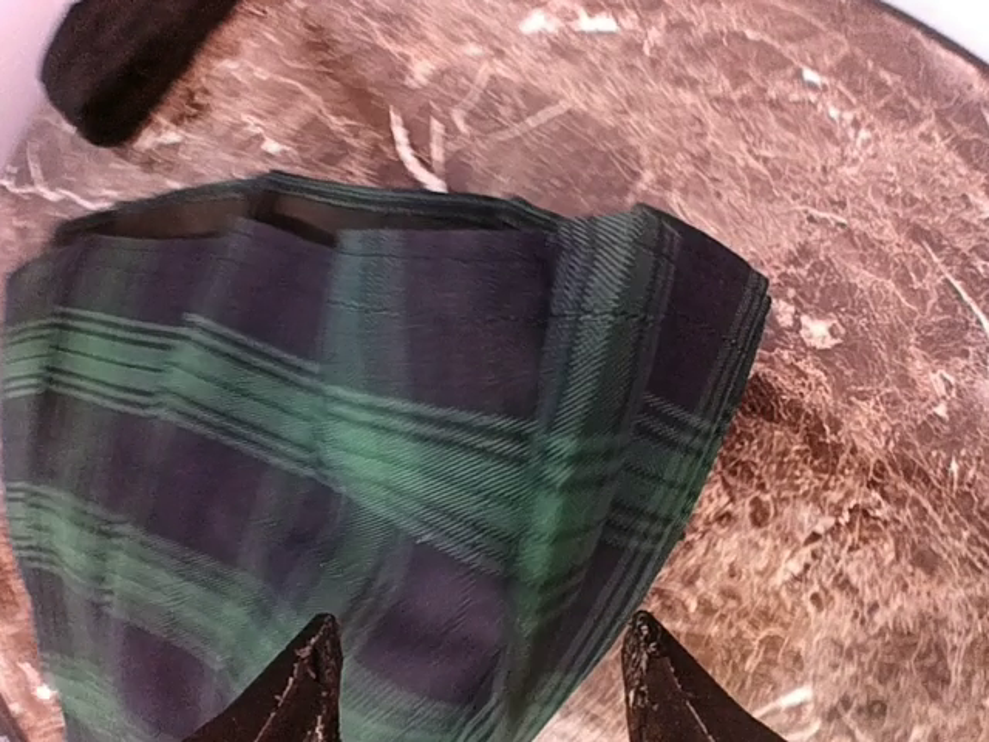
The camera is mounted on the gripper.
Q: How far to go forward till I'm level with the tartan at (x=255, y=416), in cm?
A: 8.4 centimeters.
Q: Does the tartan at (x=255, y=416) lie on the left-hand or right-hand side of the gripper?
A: Left.
